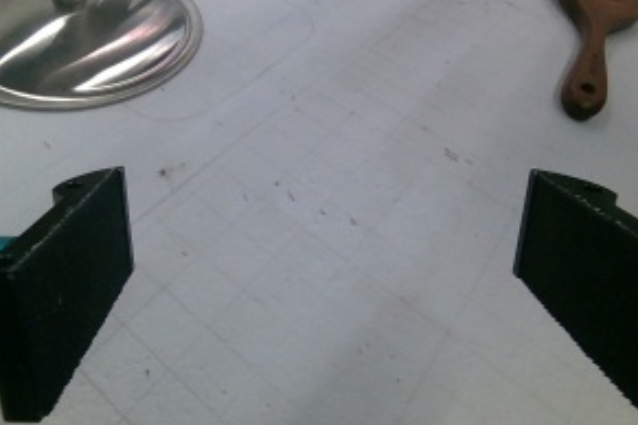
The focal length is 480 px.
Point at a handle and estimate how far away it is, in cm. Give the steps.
Location: (584, 90)
Edges: (568, 71), (606, 71)
Size in the image = 606 - 568 = 38 px
Actual size ≈ 2.4 cm
Depth = focal length · actual size / size in the image = 480 · 2.4 / 38 = 30.3 cm
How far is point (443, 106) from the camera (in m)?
0.27
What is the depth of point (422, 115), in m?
0.27
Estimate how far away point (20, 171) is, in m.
0.21
